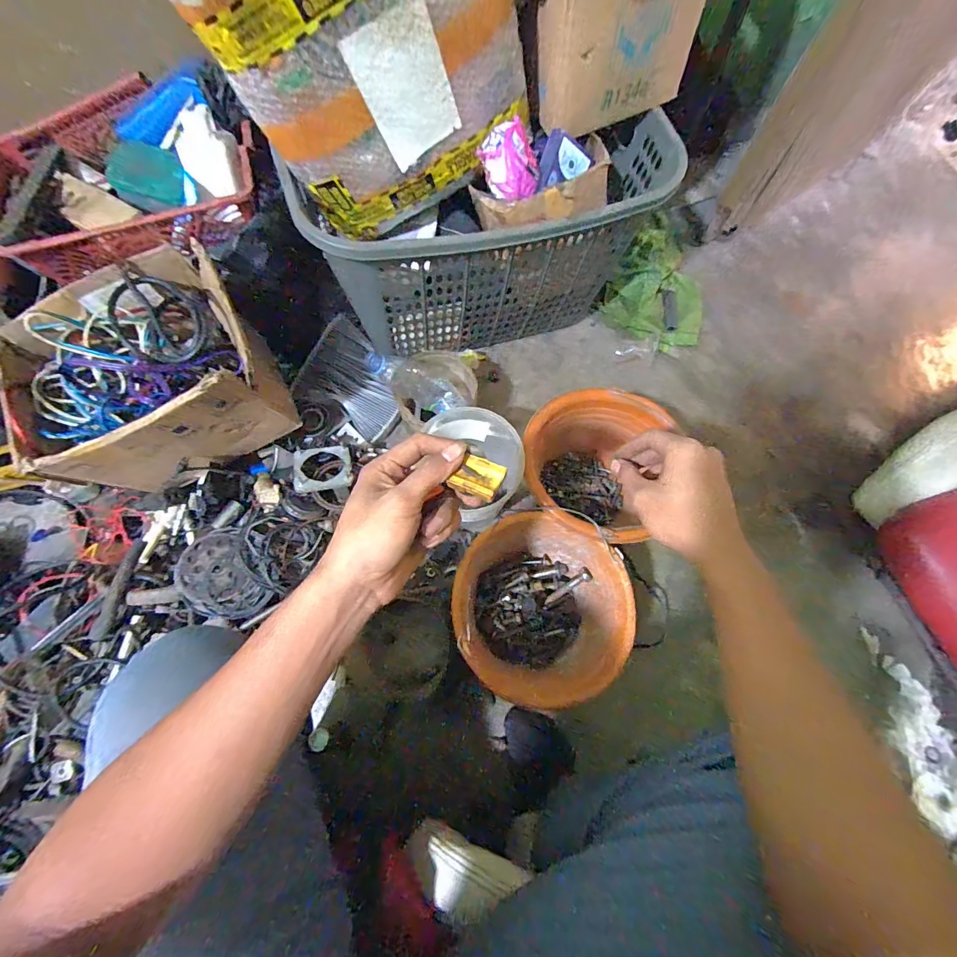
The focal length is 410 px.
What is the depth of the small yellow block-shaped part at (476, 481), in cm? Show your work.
Endpoints: (447, 479), (494, 500)
True span ≈ 3.8 cm
Span in pixels = √((494 - 447)² + (500 - 479)²) = 51 px
Distance from the camera = focal length × true span / span in pixels = 410 × 3.8 / 51 = 30.5 cm
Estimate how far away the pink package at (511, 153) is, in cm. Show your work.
Endpoints: (496, 124), (521, 200)
True span ≈ 11.2 cm
Span in pixels = √((521 - 496)² + (200 - 124)²) = 80 px
Distance from the camera = focal length × true span / span in pixels = 410 × 11.2 / 80 = 57.4 cm
